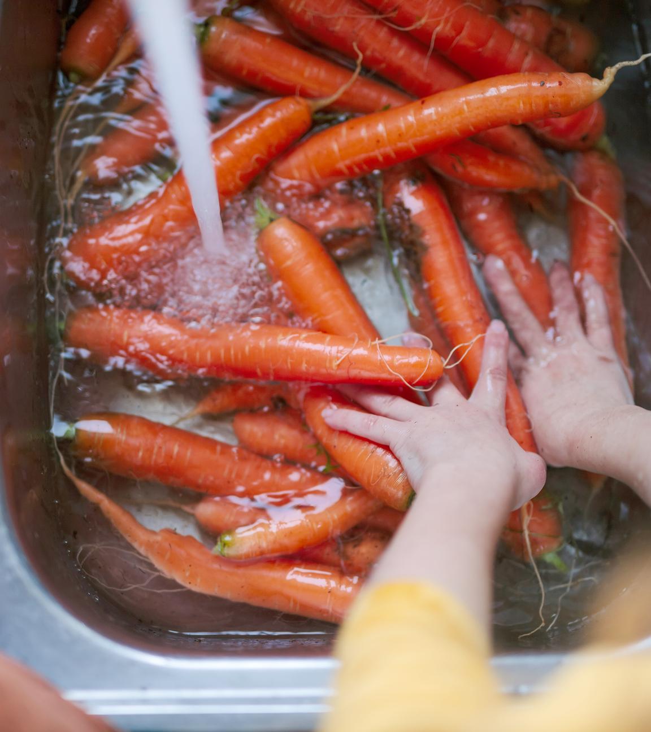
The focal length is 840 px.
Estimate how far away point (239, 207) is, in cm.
40.9
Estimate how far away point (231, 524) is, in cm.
39.0
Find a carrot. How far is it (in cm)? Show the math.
Pixel: (453, 288)
Edges: (406, 171), (559, 543)
Apparent size = √((559 - 406)² + (543 - 171)²) = 402 px
Physical size ≈ 19.3 cm
Depth = focal length × physical size / apparent size = 840 × 19.3 / 402 = 40.3 cm
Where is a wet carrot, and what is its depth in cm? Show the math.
Pixel: (244, 350)
Edges: (68, 332), (440, 370)
Apparent size = √((440 - 68)² + (370 - 332)²) = 374 px
Physical size ≈ 17.2 cm
Depth = focal length × physical size / apparent size = 840 × 17.2 / 374 = 38.6 cm
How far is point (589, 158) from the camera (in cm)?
42.5
